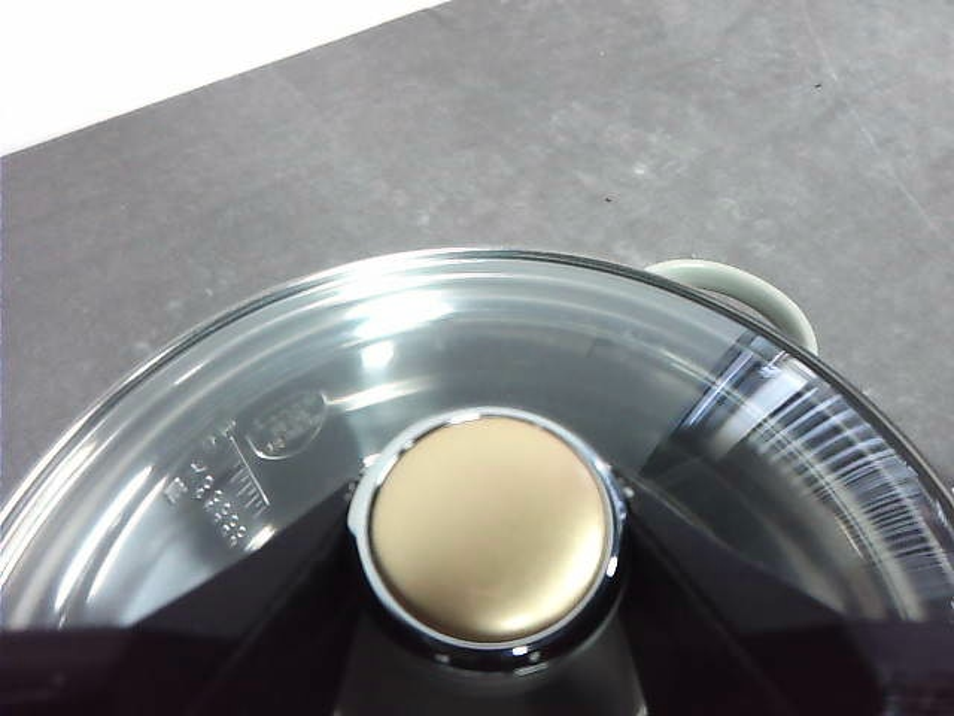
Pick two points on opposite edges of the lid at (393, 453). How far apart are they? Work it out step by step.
Real size ≈ 19.8 cm
Endpoints: (49, 453), (913, 453)
Apparent size = 913 − 49 = 864 px
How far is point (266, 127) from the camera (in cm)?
49.9
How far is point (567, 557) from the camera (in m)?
0.098
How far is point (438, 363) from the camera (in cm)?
18.6
